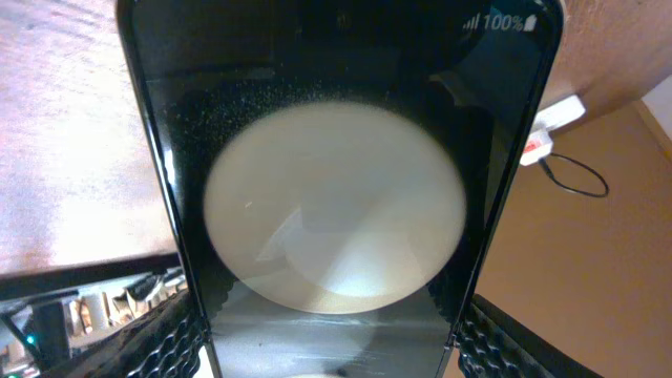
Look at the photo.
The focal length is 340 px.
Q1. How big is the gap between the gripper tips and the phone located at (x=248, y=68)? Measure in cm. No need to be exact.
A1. Around 7 cm to the phone located at (x=248, y=68).

